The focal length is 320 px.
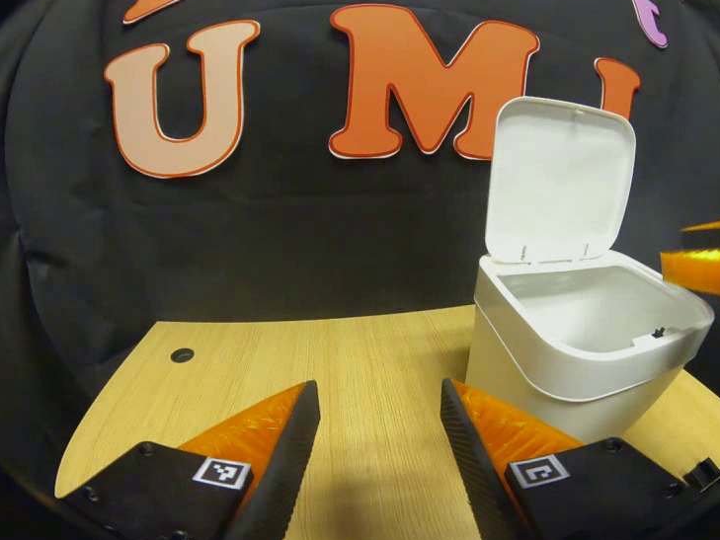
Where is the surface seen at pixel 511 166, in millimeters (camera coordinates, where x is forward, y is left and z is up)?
(274, -151, 116)

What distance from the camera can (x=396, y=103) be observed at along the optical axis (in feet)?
1.418

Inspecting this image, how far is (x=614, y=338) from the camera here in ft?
0.999

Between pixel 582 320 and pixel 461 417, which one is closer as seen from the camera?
pixel 461 417

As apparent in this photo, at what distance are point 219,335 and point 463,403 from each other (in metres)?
0.641

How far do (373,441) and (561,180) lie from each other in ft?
1.539

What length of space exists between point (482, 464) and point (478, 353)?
276 millimetres

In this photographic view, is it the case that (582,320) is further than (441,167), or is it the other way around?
(441,167)

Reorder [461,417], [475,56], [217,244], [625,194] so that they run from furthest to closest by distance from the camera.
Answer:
1. [217,244]
2. [475,56]
3. [625,194]
4. [461,417]

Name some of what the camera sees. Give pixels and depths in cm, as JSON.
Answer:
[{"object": "wooden counter", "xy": [358, 362], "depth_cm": 59.6}, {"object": "bin", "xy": [584, 353], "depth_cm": 15.5}, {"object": "lid", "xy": [559, 180], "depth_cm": 27.7}]

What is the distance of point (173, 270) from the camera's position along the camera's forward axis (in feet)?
1.819

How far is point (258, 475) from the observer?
0.242 ft

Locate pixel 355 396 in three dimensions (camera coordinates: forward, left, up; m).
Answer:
(0.516, 0.011, -0.253)

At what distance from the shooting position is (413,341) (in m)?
0.648

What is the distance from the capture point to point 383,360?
0.600 m

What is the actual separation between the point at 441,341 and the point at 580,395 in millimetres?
487

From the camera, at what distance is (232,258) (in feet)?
1.836

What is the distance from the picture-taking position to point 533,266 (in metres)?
0.322
